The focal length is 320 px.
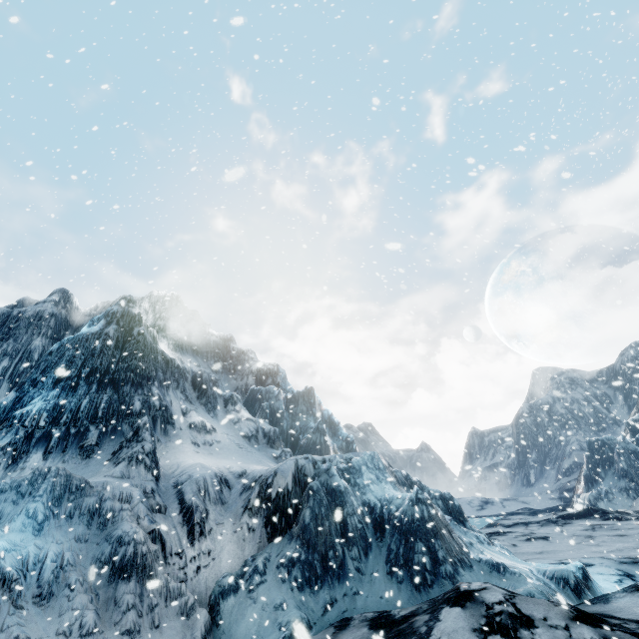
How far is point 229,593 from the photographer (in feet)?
32.1

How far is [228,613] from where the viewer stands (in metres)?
9.37

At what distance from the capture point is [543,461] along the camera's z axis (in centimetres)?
7181

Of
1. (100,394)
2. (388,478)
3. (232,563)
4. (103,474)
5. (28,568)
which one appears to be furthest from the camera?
(100,394)

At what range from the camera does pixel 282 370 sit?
37969 mm

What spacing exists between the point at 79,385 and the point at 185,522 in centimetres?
1326

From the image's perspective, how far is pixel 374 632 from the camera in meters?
7.48

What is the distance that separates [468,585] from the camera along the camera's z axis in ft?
24.8

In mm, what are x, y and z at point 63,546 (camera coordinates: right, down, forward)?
(-6782, 6015, 8461)

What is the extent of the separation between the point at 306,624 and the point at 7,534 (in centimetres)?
803

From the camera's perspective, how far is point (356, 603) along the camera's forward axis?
9477 millimetres

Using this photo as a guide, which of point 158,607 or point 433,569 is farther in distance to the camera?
point 433,569

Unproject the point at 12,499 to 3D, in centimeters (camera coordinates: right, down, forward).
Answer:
(-845, 496, 880)

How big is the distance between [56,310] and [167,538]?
32466 millimetres

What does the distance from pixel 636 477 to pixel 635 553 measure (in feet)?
84.1

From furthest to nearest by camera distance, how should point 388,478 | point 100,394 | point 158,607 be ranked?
point 100,394 → point 388,478 → point 158,607

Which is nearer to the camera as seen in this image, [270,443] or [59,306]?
[270,443]

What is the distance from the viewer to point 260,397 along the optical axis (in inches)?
1286

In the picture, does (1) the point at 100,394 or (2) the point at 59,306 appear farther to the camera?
(2) the point at 59,306

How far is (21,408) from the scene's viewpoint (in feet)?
58.1

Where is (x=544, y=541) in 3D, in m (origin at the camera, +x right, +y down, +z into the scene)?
(13.64, 13.46, 19.36)

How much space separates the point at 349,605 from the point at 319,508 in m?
3.04

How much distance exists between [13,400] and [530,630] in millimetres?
24837
